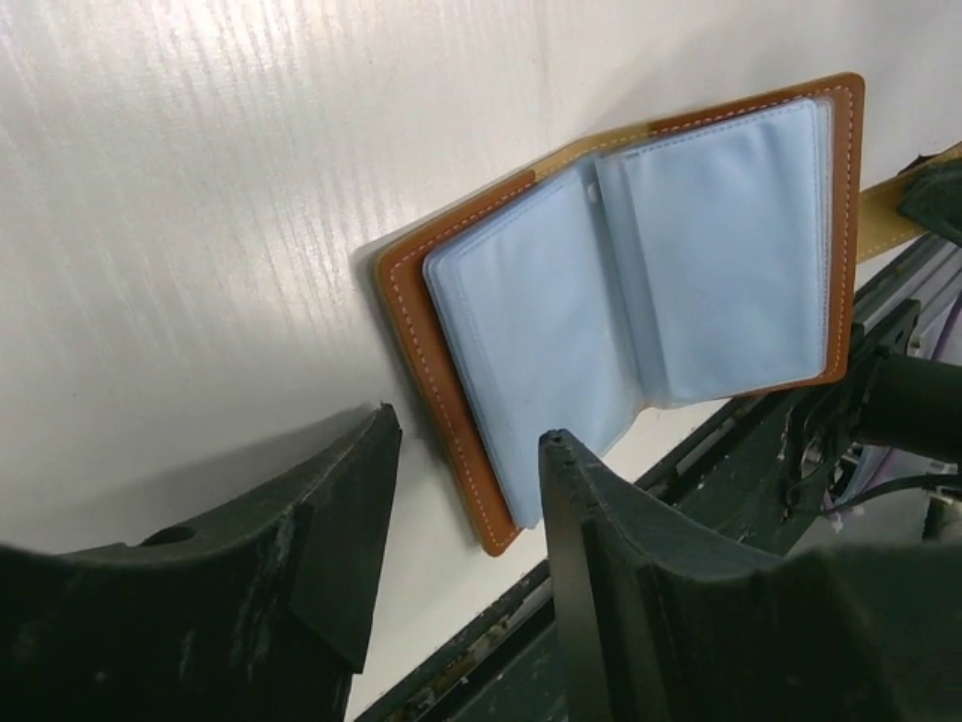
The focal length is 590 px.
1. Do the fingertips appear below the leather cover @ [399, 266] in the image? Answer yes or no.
yes
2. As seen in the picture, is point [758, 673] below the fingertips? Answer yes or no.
yes
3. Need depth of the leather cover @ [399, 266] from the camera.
13.8 centimeters
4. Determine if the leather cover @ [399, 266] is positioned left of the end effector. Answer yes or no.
yes
